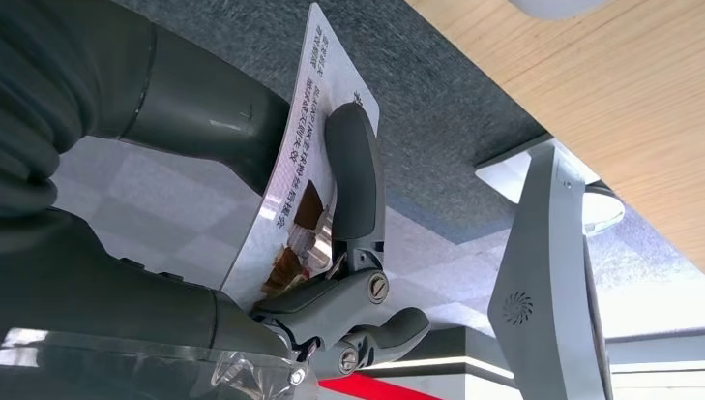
**For the log: distance between the kiosk stand at 545,292 and pixel 483,131? Answer in centimetres. Return JSON.**
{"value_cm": 53.6}

**Is pixel 560,380 more remote from the camera than pixel 642,30? Return JSON.**
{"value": true}

**does the kiosk stand at 545,292 sit closer to the lens than pixel 483,131 does
Return JSON.**
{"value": true}

**What is the depth value of pixel 539,11? Answer in centimetres. Return JSON.**
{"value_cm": 13.9}

**Looking at this photo, what's the depth of pixel 571,203? Answer in centimetres. Return JSON.**
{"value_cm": 131.3}

**Let me know the depth of pixel 254,20. Answer in centimetres. Return JSON.**
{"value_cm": 110.1}

**Is pixel 561,252 less than 50 cm from the camera? Return JSON.**
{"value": false}

